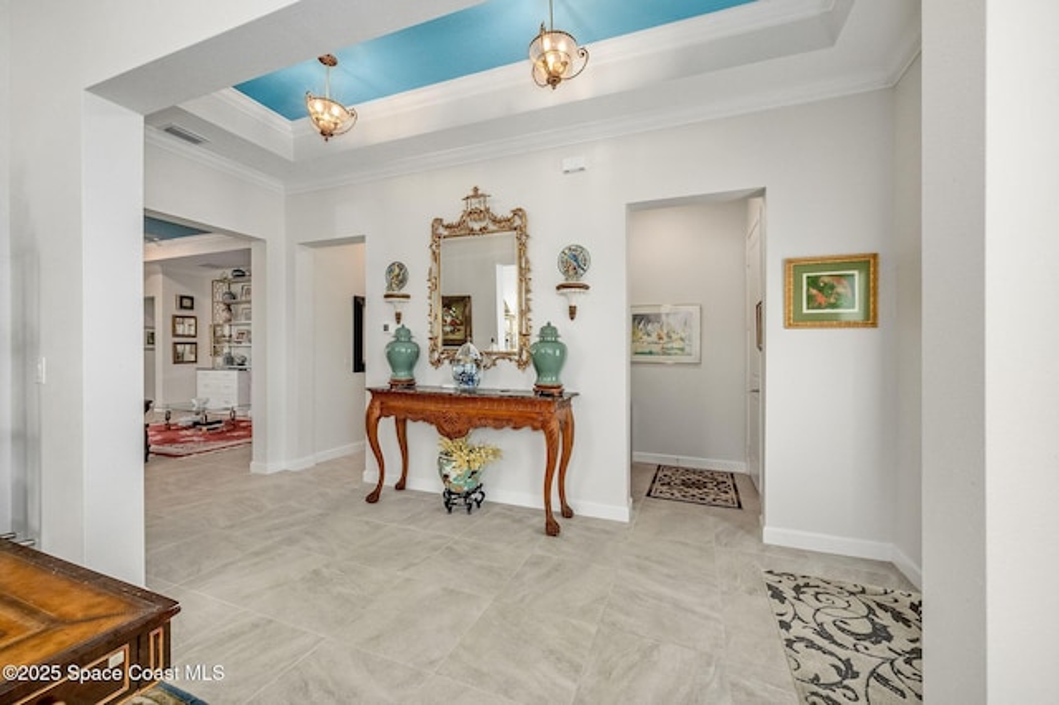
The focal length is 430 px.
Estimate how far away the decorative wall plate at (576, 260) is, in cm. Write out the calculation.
Endpoints: (574, 243), (574, 282)
True span ≈ 29.3 cm
Span in pixels = 282 - 243 = 39 px
Distance from the camera = focal length * true span / span in pixels = 430 * 29.3 / 39 = 323.1 cm
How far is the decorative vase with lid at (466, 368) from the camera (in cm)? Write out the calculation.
Endpoints: (469, 340), (469, 390)
True span ≈ 40.0 cm
Span in pixels = 390 - 340 = 50 px
Distance from the camera = focal length * true span / span in pixels = 430 * 40.0 / 50 = 344.0 cm
